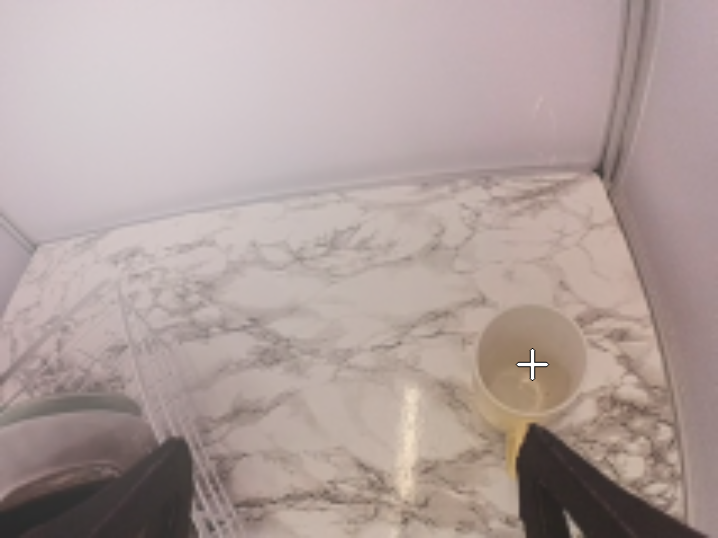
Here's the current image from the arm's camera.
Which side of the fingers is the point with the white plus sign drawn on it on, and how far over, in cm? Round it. It comes to 15 centimetres to the right.
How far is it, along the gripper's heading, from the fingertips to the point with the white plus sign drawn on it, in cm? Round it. Around 16 centimetres to go.
